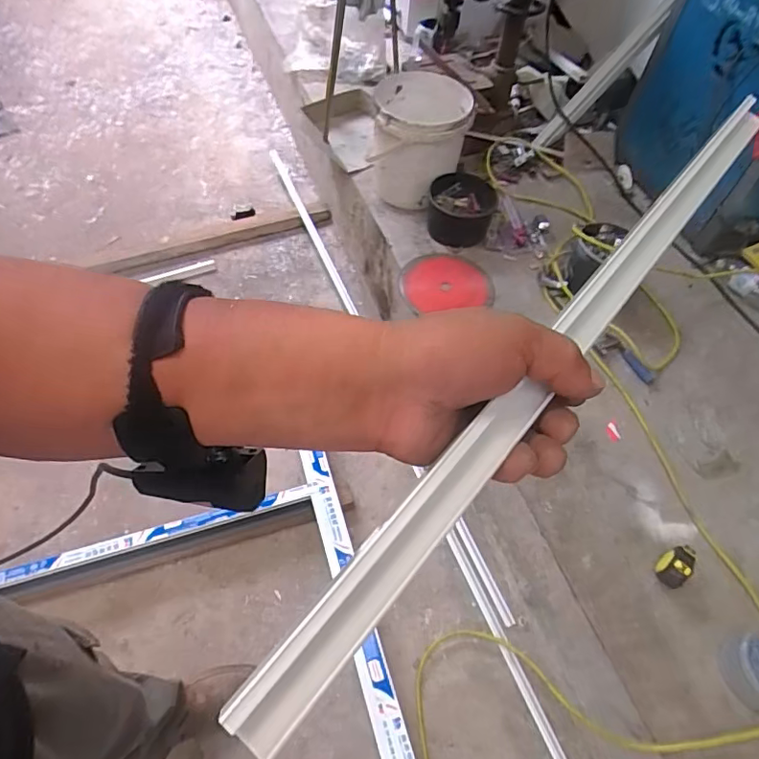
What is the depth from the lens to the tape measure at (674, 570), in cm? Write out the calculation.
Opposite edges: (675, 546), (674, 589)
True span across the line of sight ≈ 7.0 cm
Span in the image = sqrt((675 - 674)^2 + (589 - 546)^2) = 43 px
Focal length ≈ 530 px
Depth = focal length * true span / span in the image = 530 * 7.0 / 43 = 86.3 cm
